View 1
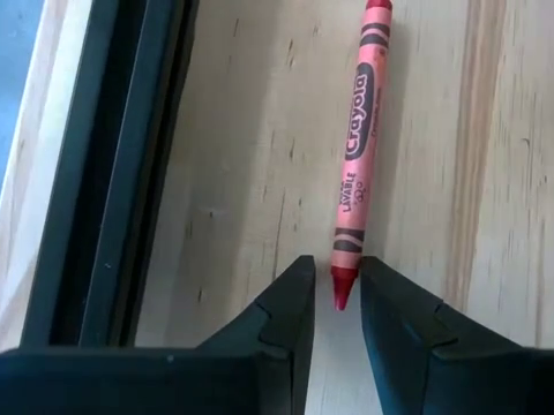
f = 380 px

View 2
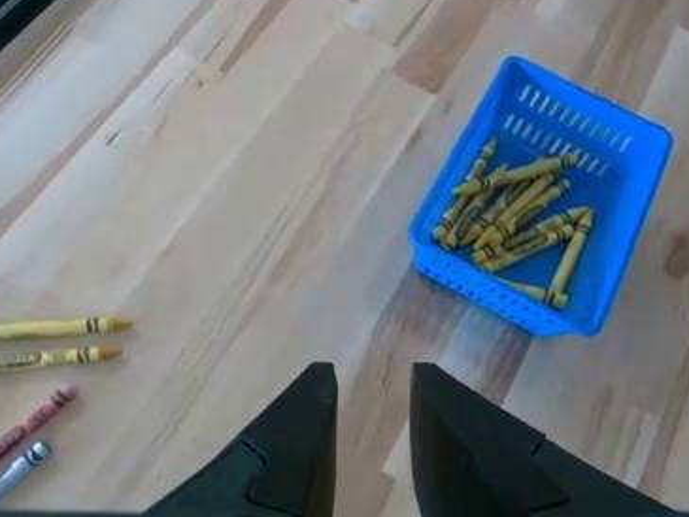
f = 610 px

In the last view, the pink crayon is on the left.
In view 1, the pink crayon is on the right.
